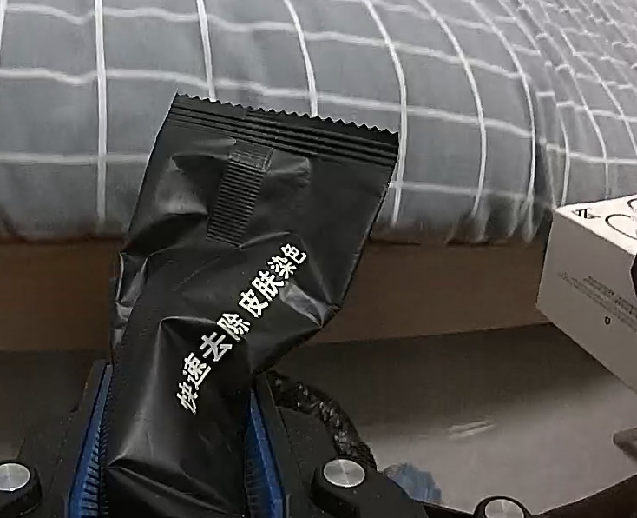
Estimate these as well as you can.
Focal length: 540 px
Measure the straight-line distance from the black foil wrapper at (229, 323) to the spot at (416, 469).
0.664m.
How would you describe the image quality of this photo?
Somewhat soft and grainy
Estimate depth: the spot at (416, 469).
0.684m.
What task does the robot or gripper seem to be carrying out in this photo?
Picking up or moving a packet
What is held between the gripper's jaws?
A black packet with white Chinese writing
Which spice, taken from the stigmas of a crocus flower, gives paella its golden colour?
Saffron
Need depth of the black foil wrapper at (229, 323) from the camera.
0.099m.
